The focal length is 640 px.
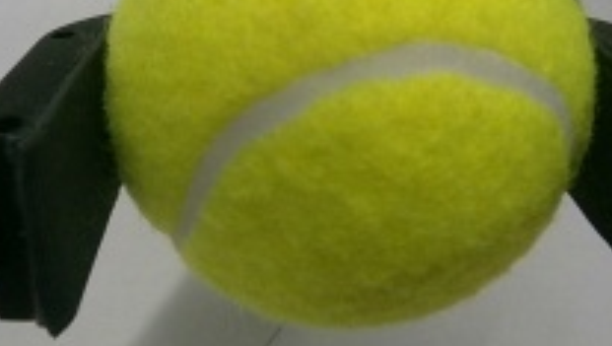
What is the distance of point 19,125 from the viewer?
7.6cm

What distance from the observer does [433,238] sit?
0.076m

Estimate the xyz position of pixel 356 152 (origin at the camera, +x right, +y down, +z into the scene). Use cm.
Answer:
(0.6, -0.2, 7.2)

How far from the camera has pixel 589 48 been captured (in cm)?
8.4

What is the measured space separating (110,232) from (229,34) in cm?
9.3

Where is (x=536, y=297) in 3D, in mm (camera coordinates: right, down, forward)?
(58, 31, 164)

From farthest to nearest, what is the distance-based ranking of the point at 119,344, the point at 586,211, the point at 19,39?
the point at 19,39
the point at 119,344
the point at 586,211

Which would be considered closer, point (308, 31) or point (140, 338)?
point (308, 31)

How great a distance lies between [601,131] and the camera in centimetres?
9.9

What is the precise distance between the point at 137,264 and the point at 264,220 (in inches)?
3.24

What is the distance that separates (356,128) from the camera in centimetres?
7.1

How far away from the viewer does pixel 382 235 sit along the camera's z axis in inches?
2.98

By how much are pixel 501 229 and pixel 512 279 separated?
0.304ft

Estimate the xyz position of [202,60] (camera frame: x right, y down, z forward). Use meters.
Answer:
(-0.012, -0.013, 0.075)

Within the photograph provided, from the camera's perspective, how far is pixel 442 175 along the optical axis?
0.239 feet

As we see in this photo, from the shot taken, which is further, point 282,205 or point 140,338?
point 140,338

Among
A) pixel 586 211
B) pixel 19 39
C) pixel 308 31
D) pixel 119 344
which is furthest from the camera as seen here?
pixel 19 39

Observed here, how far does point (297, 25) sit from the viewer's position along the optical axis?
0.070 meters

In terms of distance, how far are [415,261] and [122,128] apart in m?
0.043

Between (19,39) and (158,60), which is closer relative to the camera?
(158,60)

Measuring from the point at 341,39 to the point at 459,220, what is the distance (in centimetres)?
2.5

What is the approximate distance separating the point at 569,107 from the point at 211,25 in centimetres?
4.5

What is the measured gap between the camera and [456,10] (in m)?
0.070
